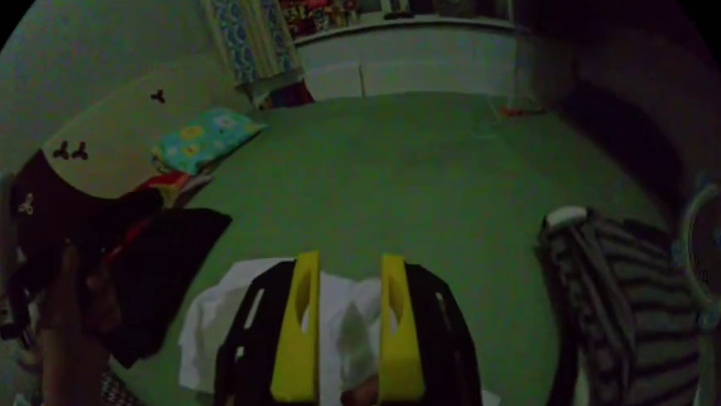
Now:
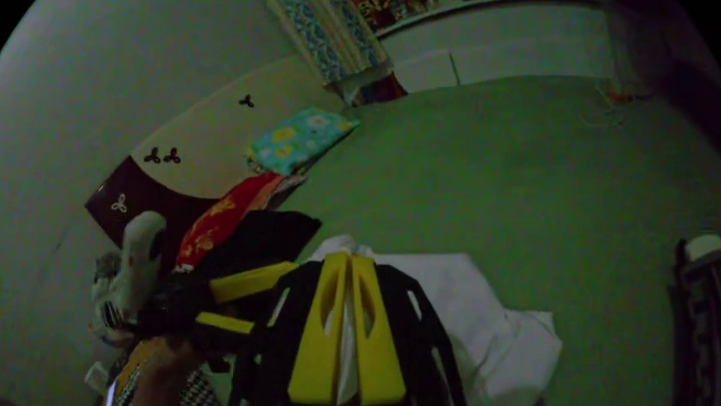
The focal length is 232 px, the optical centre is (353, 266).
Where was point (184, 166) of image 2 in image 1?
[90, 163]
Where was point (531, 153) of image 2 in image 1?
[416, 160]
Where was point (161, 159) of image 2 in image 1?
[69, 154]
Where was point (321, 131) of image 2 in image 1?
[228, 131]
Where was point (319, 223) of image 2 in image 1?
[229, 221]
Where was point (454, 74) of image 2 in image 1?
[360, 86]
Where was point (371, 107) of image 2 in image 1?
[278, 111]
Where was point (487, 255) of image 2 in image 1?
[375, 240]
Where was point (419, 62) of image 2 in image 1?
[329, 71]
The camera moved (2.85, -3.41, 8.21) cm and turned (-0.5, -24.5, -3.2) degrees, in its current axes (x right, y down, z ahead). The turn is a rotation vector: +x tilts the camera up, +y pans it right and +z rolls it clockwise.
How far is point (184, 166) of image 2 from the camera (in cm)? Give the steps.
Same point in image 1: (90, 163)
Lens distortion: too large to triangulate
Estimated depth ≈ 110.0 cm
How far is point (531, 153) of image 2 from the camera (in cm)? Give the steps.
Same point in image 1: (416, 160)
Lens distortion: too large to triangulate
Estimated depth ≈ 46.3 cm
